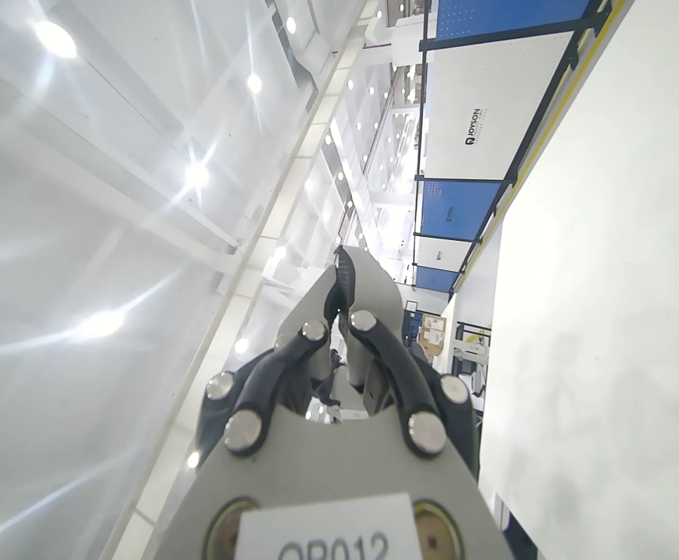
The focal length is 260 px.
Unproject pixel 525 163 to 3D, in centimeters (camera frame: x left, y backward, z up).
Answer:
(-181.9, -237.4, 106.6)

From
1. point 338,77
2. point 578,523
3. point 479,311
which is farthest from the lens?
point 338,77

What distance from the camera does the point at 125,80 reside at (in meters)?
3.845

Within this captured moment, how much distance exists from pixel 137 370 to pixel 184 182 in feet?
12.611

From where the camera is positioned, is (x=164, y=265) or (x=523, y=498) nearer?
(x=523, y=498)

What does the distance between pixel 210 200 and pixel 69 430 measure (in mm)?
4794

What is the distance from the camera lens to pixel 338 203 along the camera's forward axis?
7.617m

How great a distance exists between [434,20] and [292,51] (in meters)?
6.164

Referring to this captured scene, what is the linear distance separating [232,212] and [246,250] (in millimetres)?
953

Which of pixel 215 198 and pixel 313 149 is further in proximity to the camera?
pixel 313 149

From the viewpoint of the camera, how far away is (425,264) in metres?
4.639

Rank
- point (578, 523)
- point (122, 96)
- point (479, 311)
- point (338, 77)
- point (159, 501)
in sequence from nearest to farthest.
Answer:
1. point (578, 523)
2. point (479, 311)
3. point (122, 96)
4. point (159, 501)
5. point (338, 77)

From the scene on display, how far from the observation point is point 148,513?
14.887 feet

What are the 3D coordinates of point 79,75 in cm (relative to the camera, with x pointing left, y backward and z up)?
(395.3, -344.4, 292.6)

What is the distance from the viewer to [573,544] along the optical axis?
209 millimetres

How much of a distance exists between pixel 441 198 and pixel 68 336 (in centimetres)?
616.8

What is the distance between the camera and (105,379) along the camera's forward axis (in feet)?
13.872

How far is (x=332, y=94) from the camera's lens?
264.68 inches

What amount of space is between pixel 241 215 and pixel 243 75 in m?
3.100

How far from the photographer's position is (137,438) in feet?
15.509

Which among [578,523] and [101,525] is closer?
[578,523]

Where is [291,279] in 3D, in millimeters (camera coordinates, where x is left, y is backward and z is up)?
(1375, -6512, -241)

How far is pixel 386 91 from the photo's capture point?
7960 mm
